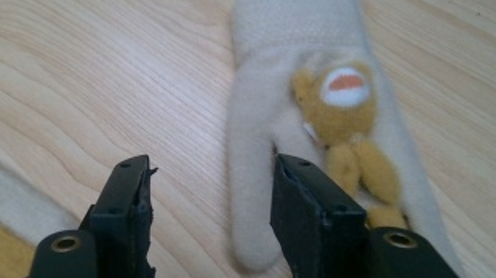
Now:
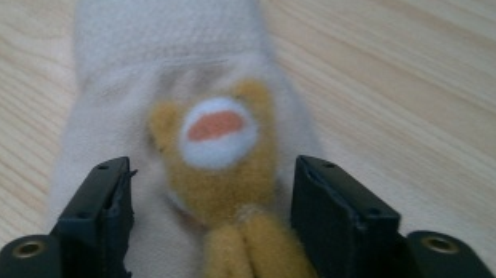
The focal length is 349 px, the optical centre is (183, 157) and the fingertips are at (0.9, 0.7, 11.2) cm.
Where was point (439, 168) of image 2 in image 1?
[479, 136]
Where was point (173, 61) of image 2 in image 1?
[308, 46]
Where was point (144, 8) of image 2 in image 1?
[288, 10]
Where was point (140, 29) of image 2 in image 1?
[286, 24]
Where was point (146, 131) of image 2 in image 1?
[290, 86]
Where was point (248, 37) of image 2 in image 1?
[356, 36]
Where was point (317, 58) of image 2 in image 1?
[398, 56]
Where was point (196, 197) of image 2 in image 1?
[330, 124]
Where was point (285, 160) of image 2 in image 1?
[379, 114]
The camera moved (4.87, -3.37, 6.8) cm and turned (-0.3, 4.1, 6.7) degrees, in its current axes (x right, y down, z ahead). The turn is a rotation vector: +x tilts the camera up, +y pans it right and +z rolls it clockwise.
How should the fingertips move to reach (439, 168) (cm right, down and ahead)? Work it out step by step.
In image 1: (479, 136)
Lens distortion: small
With the camera's turn undone = (479, 136) rotated by (0.3, -4.1, -6.7) degrees = (434, 104)
Disparity in y = 104 − 168 = -64 px
Pixels from centre = 104 − 157 = -53 px
Depth = (focal length × move down − pixels from centre × move ahead) / disparity = (349 × (-3.37) − (-53) × 6.8) / (-64) = (-1176.13 − (-360.4)) / (-64) = -815.73 / (-64) = 12.7 cm
Right of the camera = (x − centre x) × depth / focal length = (439 − 183) × 12.7 / 349 = 9.3 cm
Down from the camera = (y − centre y) × depth / focal length = (168 − 157) × 12.7 / 349 = 0.4 cm
From the fingertips = (right, down, depth) − fingertips = (9.3, 0.4, 12.7) − (0.9, 0.7, 11.2) = (8.4, -0.3, 1.5) cm
Between the fingers? no
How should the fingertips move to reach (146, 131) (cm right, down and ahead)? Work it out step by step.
In image 1: (290, 86)
Lens distortion: small
With the camera's turn undone = (290, 86) rotated by (0.3, -4.1, -6.7) degrees = (254, 75)
Disparity in x = 254 − 146 = 108 px
Pixels from centre = 254 − 183 = 71 px
Depth = (focal length × move right − pixels from centre × move ahead) / disparity = (349 × 4.87 − 71 × 6.8) / 108 = (1699.63 − 482.8) / 108 = 1216.83 / 108 = 11.3 cm
Right of the camera = (x − centre x) × depth / focal length = (146 − 183) × 11.3 / 349 = -1.2 cm
Down from the camera = (y − centre y) × depth / focal length = (131 − 157) × 11.3 / 349 = -0.8 cm
From the fingertips = (right, down, depth) − fingertips = (-1.2, -0.8, 11.3) − (0.9, 0.7, 11.2) = (-2.1, -1.5, 0.1) cm
Between the fingers? maybe
